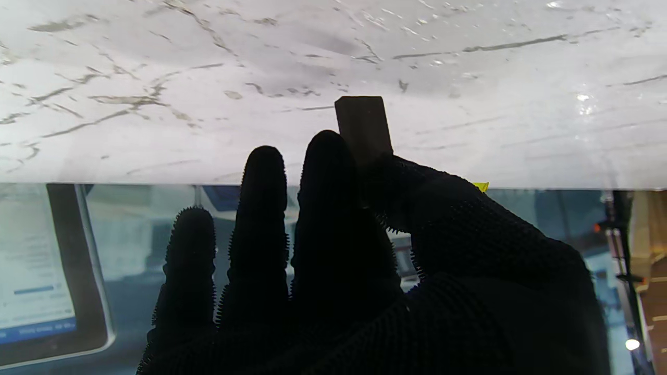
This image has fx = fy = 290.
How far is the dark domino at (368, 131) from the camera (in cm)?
11.7
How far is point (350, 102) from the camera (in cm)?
11.4
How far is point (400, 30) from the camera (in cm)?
10.4
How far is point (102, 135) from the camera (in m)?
0.191
